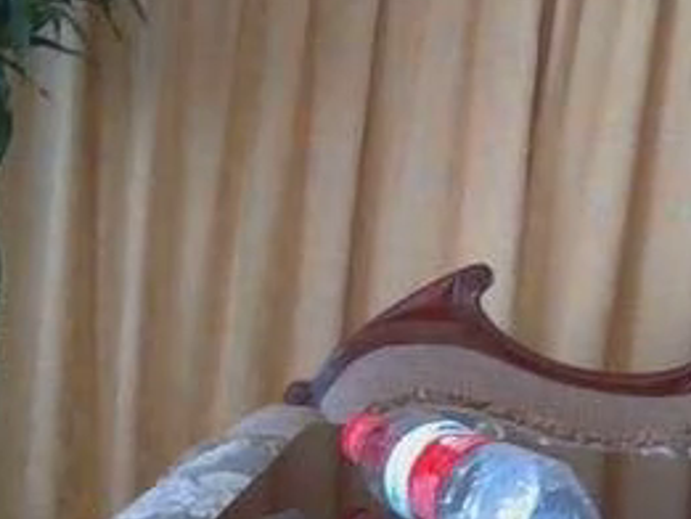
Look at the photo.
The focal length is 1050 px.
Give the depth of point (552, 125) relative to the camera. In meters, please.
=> I'd say 2.498 m.
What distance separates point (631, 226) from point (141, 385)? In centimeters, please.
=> Just about 124.2 cm.
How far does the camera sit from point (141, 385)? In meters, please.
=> 2.594 m, roughly.
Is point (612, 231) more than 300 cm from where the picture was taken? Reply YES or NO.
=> NO
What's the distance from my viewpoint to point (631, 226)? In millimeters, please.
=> It's about 2474 mm away.
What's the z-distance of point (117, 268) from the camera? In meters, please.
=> 2.606 m, roughly.
